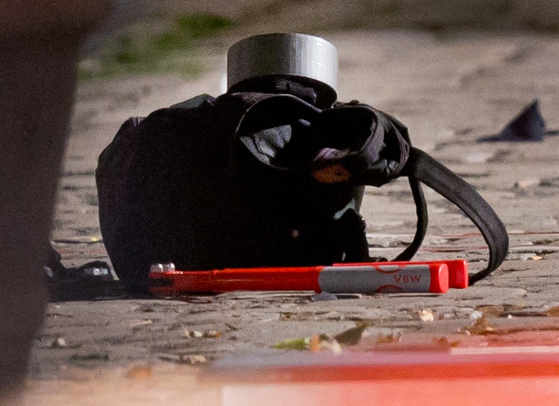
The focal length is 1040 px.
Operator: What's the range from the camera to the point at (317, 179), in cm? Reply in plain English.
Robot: Relative to the camera, the point at (317, 179) sits at a depth of 94.5 cm.
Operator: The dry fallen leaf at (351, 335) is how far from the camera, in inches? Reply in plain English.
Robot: In camera coordinates, the dry fallen leaf at (351, 335) has a depth of 35.5 in.
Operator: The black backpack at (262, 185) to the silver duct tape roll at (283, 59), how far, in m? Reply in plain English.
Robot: The vector from the black backpack at (262, 185) to the silver duct tape roll at (283, 59) has a length of 0.141 m.
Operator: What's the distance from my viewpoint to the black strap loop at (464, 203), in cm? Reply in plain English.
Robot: The z-distance from the camera to the black strap loop at (464, 203) is 97.6 cm.
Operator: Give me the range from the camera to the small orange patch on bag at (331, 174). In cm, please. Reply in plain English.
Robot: From the lens, the small orange patch on bag at (331, 174) is about 93.7 cm away.
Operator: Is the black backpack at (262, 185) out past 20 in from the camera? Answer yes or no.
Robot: Yes.
